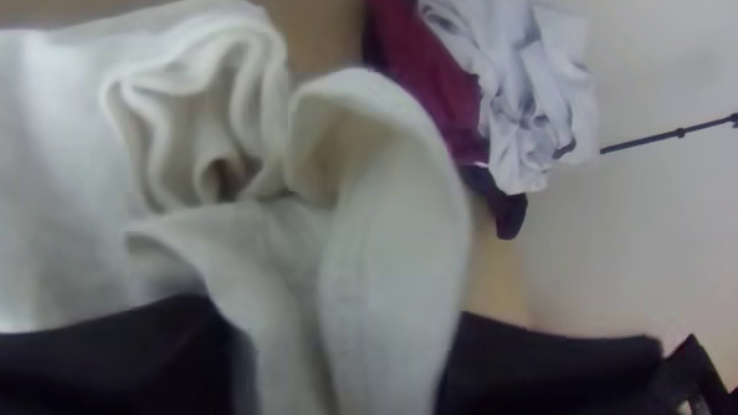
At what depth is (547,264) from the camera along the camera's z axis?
1600 mm

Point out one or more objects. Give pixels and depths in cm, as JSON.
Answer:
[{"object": "t-shirt", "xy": [6, 169], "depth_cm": 12.6}]

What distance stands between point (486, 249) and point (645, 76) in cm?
138.3

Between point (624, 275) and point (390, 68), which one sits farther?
point (624, 275)

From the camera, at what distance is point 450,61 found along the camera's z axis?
360mm

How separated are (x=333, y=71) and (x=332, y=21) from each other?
0.167ft

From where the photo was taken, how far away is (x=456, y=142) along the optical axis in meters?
0.40

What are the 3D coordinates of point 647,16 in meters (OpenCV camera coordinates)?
(1.116, -0.687, 1.278)

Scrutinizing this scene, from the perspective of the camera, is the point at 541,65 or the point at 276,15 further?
the point at 541,65

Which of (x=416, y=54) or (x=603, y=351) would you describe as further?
(x=416, y=54)

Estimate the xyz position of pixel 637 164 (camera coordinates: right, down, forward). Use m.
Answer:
(0.970, -0.130, 1.308)

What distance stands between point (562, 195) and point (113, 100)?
5.242 ft

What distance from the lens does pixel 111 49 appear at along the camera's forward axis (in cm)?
14.1

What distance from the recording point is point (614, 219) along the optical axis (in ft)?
4.60

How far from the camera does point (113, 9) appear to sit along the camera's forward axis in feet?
0.63

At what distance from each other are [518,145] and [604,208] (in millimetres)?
1255

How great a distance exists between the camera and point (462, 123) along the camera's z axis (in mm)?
387

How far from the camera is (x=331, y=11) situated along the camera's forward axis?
1.132 ft
